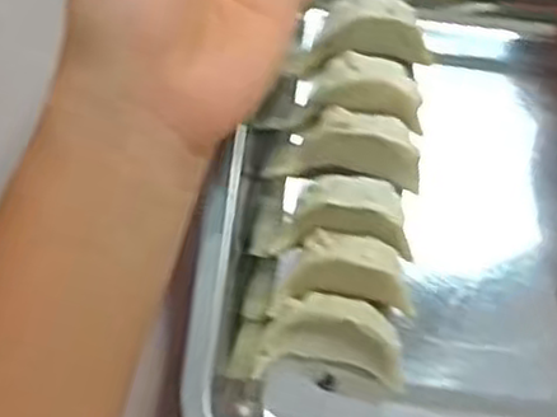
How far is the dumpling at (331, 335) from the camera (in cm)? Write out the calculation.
Endpoints: (264, 332), (401, 353)
Real size ≈ 5.7 cm
Size in the image = √((401 − 264)² + (353 − 332)²) = 139 px
Focal length ≈ 890 px
Depth = focal length × real size ÷ size in the image = 890 × 5.7 ÷ 139 = 36.5 cm
